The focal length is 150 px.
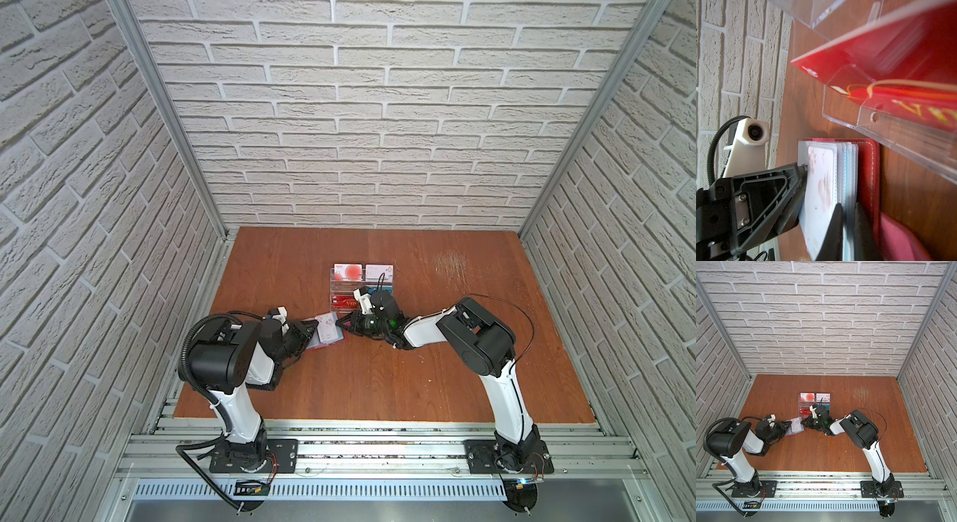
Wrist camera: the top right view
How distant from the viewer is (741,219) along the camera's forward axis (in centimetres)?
15.5

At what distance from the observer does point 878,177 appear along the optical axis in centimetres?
8.6

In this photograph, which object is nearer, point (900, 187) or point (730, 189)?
point (900, 187)

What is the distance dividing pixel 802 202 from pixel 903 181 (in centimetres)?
11.9

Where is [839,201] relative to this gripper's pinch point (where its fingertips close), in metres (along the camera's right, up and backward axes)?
(-0.005, 0.008, 0.004)

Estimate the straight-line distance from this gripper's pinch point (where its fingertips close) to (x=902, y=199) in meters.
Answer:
0.037

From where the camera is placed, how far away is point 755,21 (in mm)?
464

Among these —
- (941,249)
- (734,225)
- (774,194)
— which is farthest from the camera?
(774,194)

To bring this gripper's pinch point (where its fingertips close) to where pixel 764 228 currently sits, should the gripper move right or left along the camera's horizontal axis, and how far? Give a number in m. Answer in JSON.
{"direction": "left", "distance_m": 0.070}

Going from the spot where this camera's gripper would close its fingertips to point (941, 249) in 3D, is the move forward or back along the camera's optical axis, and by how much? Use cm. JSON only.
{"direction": "back", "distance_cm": 3.9}

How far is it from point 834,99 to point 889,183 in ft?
0.314

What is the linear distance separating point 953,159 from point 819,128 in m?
0.145

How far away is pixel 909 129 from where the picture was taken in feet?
0.235

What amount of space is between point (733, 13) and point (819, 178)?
20.75 inches

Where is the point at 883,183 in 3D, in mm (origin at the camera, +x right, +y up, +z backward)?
(35, -31, -86)

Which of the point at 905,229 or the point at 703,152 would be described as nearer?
the point at 905,229

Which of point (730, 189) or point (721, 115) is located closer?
point (730, 189)

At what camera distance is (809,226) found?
0.463ft

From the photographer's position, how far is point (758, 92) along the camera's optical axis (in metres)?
0.511

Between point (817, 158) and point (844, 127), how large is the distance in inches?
1.36

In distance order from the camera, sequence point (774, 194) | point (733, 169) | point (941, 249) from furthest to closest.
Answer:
point (733, 169) > point (774, 194) > point (941, 249)

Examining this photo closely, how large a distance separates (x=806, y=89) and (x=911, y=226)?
0.715 feet

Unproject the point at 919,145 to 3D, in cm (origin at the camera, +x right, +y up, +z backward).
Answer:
(4.6, -0.7, -6.7)

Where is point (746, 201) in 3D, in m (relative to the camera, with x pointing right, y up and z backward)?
(-0.079, -0.068, -0.166)

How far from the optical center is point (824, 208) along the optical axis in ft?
0.360

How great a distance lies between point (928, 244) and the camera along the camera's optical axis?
6.1cm

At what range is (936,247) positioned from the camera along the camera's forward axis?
0.058 metres
